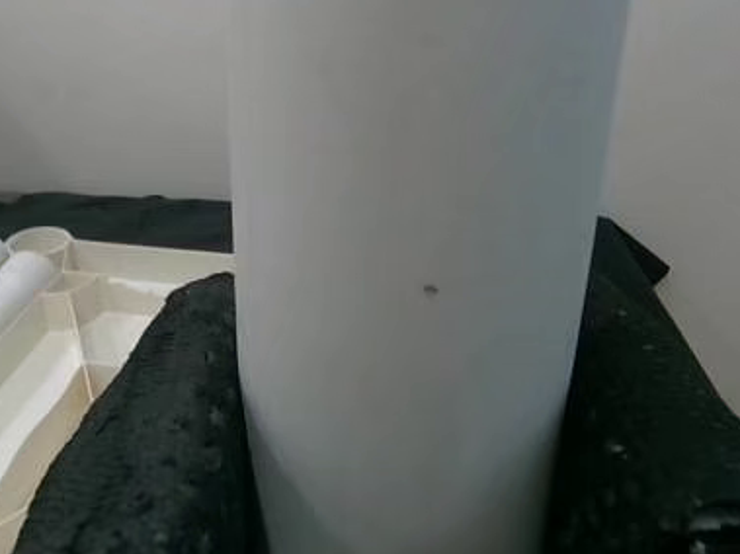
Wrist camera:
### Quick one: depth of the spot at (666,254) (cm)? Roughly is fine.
72

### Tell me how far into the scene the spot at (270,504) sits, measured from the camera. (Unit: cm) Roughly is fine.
7

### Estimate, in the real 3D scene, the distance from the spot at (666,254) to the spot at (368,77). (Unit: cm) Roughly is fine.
72

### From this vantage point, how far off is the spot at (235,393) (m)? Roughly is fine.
0.07

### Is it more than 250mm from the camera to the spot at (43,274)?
yes

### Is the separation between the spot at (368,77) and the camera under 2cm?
no

